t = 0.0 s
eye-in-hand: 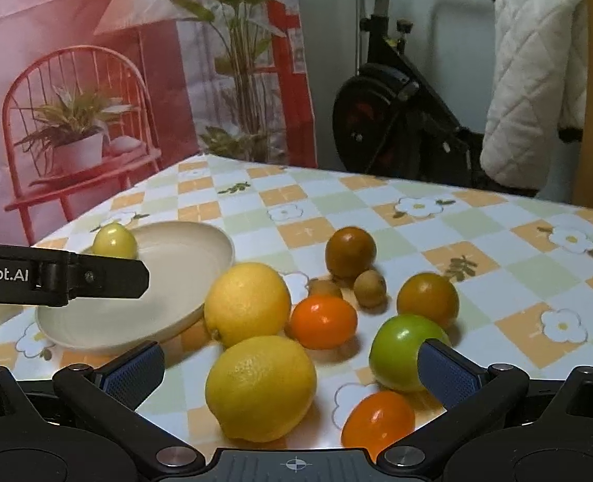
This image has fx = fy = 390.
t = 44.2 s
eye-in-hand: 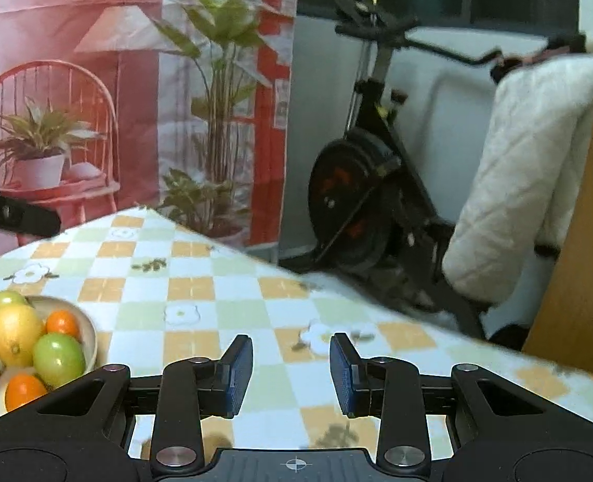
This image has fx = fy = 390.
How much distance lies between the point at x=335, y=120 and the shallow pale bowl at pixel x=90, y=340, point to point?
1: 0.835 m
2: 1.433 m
2

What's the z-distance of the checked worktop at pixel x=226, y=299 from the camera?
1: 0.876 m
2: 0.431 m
2

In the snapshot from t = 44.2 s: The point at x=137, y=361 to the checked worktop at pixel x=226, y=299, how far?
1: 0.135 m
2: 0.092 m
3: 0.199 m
1

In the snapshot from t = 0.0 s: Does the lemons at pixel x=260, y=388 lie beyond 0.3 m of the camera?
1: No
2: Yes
1

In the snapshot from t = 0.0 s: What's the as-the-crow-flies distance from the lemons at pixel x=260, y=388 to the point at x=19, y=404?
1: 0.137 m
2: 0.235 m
1

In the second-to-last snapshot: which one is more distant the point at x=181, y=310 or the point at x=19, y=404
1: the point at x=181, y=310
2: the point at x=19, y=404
1

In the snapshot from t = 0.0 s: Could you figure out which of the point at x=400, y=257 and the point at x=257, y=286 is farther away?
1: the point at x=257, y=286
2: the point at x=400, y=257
2

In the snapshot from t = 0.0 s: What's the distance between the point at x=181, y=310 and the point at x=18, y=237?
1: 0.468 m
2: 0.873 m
2

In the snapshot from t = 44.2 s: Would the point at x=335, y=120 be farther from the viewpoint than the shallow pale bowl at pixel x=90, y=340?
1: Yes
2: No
1

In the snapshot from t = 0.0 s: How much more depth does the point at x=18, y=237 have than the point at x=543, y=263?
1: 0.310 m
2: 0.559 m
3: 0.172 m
2

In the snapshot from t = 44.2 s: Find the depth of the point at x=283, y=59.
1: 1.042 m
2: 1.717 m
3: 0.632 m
1

